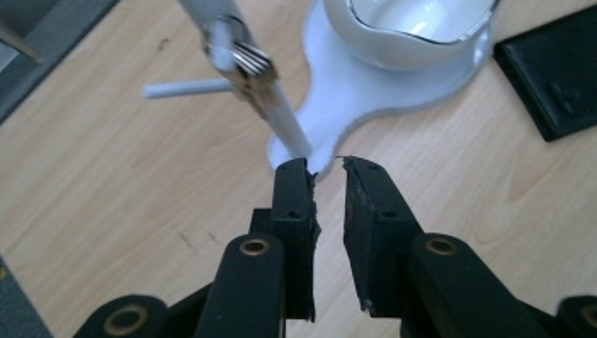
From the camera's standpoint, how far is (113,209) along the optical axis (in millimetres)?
358

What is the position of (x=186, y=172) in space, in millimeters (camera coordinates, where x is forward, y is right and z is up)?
(354, -108, -3)

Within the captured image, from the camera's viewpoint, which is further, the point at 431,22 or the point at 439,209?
the point at 431,22

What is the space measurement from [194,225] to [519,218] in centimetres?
26.9

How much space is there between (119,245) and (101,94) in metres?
0.17

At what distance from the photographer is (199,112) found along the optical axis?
1.216 ft

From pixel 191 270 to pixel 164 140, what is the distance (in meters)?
0.13

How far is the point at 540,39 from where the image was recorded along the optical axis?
12.11 inches

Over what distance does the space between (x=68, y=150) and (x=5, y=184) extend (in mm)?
82

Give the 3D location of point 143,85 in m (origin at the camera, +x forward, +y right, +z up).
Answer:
(0.396, -0.169, 0.091)

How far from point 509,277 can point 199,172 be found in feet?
0.89

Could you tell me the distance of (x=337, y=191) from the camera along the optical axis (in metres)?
0.32

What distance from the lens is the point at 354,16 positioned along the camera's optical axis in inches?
10.15

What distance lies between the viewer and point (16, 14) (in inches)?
54.62

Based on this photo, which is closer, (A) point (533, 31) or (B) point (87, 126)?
(A) point (533, 31)

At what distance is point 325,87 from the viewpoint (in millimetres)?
337

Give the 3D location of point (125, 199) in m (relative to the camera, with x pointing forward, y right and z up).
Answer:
(0.359, -0.171, -0.030)

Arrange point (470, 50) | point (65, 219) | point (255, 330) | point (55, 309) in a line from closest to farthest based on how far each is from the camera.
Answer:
point (255, 330) < point (470, 50) < point (55, 309) < point (65, 219)

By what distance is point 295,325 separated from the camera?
0.29 meters

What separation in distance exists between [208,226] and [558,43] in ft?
1.09

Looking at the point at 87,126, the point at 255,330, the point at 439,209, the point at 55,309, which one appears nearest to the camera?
the point at 255,330

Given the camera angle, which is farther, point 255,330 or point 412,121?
point 412,121

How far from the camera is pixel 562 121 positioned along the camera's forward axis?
11.26 inches
